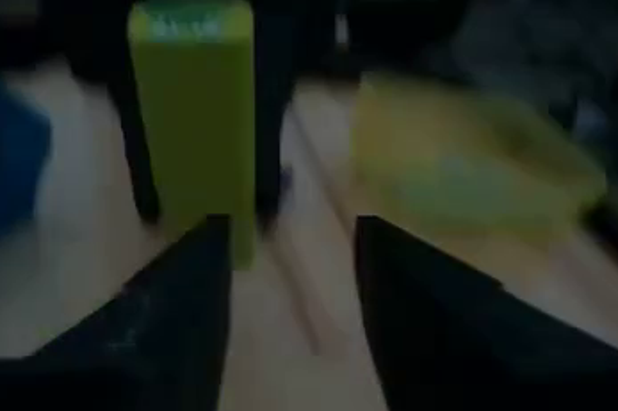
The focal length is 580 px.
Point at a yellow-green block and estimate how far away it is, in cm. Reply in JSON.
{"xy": [189, 31], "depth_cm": 11.2}
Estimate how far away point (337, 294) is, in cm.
37.9
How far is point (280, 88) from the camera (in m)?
0.157
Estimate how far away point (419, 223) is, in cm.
45.9
